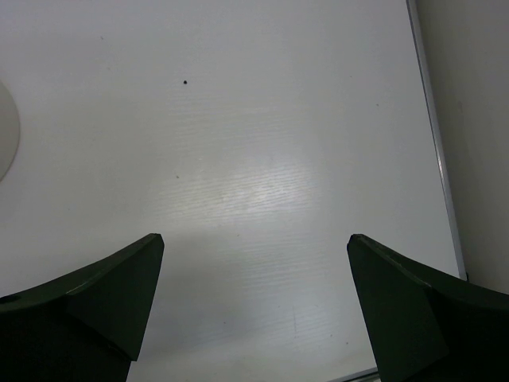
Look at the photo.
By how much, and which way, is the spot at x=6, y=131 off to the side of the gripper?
I'd say 8.4in left.
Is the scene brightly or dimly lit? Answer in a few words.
Rather dimly lit
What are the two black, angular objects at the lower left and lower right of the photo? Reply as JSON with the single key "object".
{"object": "gripper fingers"}
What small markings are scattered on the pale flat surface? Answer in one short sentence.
It has a few small dark specks on it.
